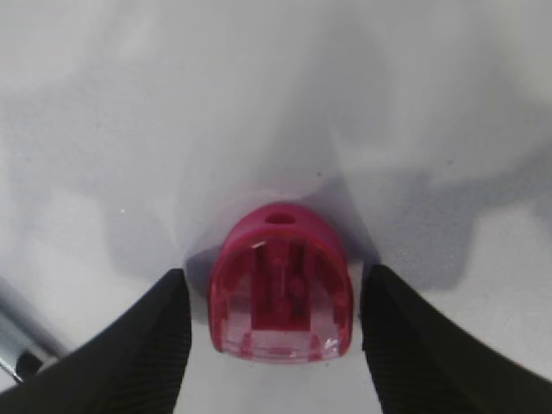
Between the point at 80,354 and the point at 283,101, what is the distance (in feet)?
0.23

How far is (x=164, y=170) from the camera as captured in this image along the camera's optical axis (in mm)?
113

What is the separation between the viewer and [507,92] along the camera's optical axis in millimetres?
103

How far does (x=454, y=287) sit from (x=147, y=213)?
3.45 inches

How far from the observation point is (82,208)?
0.12 m

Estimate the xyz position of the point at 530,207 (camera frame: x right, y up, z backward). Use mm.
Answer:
(65, -4, -111)

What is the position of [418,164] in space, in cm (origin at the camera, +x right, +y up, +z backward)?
(3.6, 0.7, -10.9)

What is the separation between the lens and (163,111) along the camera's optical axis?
109 mm

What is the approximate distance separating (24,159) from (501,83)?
12.3 centimetres

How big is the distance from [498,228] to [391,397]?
0.169 feet

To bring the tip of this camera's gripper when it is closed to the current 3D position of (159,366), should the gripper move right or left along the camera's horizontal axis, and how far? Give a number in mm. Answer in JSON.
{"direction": "left", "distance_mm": 24}

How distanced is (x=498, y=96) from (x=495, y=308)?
0.06 m

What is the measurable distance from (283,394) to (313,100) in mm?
91

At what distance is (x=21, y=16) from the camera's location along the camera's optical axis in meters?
0.10

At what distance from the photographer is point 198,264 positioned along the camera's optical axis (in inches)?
4.77

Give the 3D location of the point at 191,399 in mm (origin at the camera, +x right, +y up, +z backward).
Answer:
(-27, -67, -136)

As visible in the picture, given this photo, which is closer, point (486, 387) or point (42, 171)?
point (486, 387)

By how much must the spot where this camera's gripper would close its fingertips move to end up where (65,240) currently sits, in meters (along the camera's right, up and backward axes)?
(-0.059, 0.011, 0.000)

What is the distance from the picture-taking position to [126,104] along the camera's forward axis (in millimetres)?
109

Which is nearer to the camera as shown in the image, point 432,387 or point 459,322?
point 432,387

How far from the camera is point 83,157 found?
114 mm

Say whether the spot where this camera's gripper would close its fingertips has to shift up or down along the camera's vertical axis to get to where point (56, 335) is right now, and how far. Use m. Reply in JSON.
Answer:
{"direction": "down", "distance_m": 0.019}

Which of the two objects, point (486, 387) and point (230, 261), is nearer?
point (486, 387)

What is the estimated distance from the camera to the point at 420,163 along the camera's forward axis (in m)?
0.11

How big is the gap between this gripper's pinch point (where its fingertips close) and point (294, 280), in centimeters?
1.7
